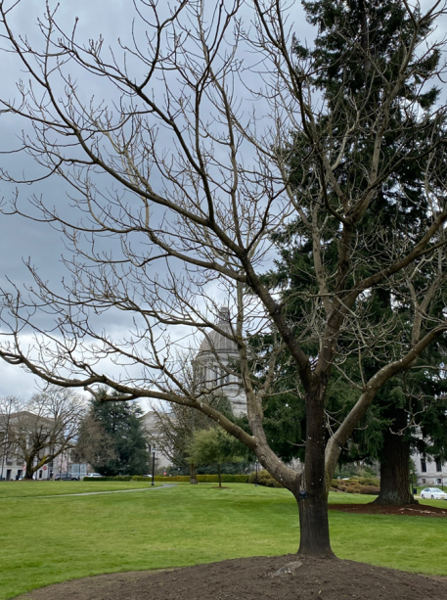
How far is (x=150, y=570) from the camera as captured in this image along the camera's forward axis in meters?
8.41

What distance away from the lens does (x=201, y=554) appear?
10633 millimetres

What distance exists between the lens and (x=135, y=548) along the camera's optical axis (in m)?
11.7

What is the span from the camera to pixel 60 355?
596 centimetres

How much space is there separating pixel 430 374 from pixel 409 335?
2.34 m

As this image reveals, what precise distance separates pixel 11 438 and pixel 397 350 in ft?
164

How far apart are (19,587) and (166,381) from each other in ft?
12.5

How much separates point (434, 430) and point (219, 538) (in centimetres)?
835

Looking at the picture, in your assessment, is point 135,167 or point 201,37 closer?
point 201,37

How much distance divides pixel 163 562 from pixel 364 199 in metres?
7.44

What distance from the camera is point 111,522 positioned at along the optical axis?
57.0 ft

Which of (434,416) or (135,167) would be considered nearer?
(135,167)

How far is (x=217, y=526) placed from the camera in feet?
52.8

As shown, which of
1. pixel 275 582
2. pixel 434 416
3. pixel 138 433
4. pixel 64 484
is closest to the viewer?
pixel 275 582

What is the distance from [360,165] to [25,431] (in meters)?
51.9

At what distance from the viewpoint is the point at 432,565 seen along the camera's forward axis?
9.45 meters

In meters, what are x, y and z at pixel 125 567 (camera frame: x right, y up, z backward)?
(-1.68, -4.58, -8.89)

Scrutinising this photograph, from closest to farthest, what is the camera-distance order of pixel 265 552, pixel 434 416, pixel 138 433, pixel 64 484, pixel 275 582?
pixel 275 582
pixel 265 552
pixel 434 416
pixel 64 484
pixel 138 433

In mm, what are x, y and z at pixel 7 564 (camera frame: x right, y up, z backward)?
(-3965, -4845, -9516)

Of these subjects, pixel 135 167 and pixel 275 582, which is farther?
pixel 135 167

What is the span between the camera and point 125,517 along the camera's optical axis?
18.7 m

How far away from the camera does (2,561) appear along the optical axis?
32.4ft

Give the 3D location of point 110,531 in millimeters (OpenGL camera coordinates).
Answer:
(-3276, -6693, -14977)
